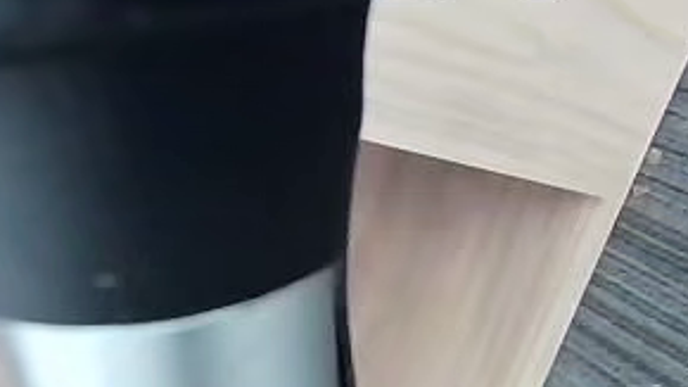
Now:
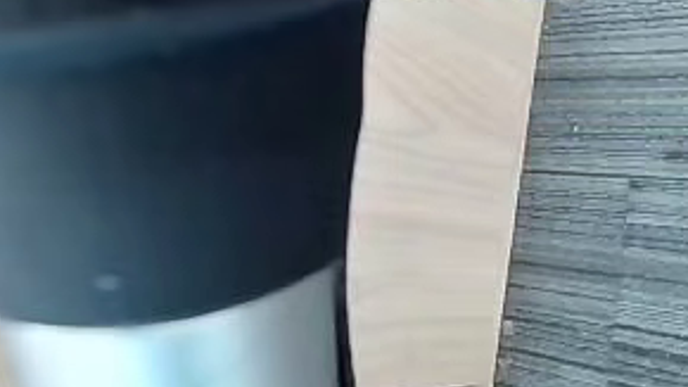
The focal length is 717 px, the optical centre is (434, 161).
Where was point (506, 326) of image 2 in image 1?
[653, 153]
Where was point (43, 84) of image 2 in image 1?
on the gripper
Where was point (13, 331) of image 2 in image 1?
on the gripper
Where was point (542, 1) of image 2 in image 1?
out of view
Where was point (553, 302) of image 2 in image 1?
out of view
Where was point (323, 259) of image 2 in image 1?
on the gripper
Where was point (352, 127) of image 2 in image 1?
on the gripper
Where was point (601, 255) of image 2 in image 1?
out of view
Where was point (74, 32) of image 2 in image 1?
on the gripper
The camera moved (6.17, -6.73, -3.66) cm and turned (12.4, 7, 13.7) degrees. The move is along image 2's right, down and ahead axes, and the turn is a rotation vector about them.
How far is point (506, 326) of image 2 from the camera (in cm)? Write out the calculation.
Same point in image 1: (653, 153)
Lens distortion: small
With the camera's turn undone = (653, 153) rotated by (-12.4, -7, -13.7) degrees = (573, 266)
Disparity in x = 573 - 506 = 67 px
Pixels from centre = 573 - 434 = 139 px
Depth = (focal length · move right - pixels from centre · move ahead) / disparity = (717 · 6.17 - 139 · (-3.66)) / 67 = (4423.89 - (-508.74)) / 67 = 4932.63 / 67 = 73.6 cm
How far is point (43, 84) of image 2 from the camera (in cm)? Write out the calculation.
Same point in image 1: it moves with the camera, so can't triangulate
Depth by eye ≈ 4.6 cm
